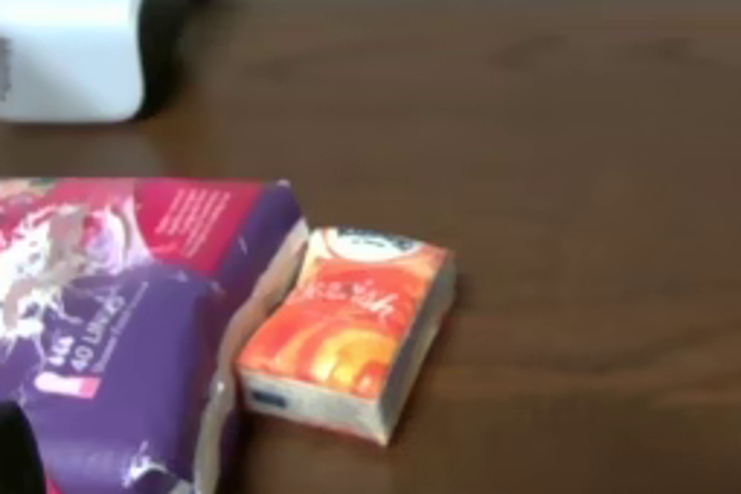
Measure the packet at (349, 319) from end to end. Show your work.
True size ≈ 6.7 cm
Endpoints: (303, 423), (386, 237)
Size in pixels = sqrt((386 - 303)^2 + (423 - 237)^2) = 204 px
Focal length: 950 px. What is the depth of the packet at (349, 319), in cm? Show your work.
Depth = focal length * true size / size in pixels = 950 * 6.7 / 204 = 31.2 cm
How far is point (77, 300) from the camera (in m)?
0.27
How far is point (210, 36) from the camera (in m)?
0.55
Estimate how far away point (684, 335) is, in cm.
33.8
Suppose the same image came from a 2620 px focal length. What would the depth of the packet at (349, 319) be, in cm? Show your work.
Depth = focal length * true size / size in pixels = 2620 * 6.7 / 204 = 86.0 cm
